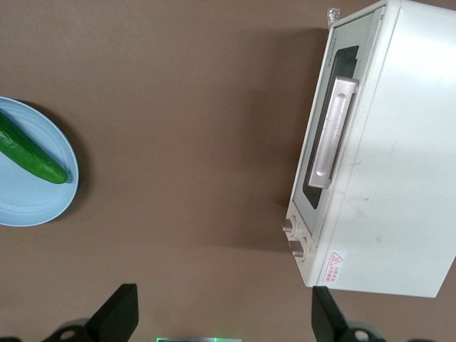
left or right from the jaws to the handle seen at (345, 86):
Right.
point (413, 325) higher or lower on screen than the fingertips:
Lower.
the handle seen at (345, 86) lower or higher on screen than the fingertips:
Higher.
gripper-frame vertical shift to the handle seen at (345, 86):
14.0 centimetres up.
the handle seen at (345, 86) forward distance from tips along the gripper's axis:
19.6 centimetres.
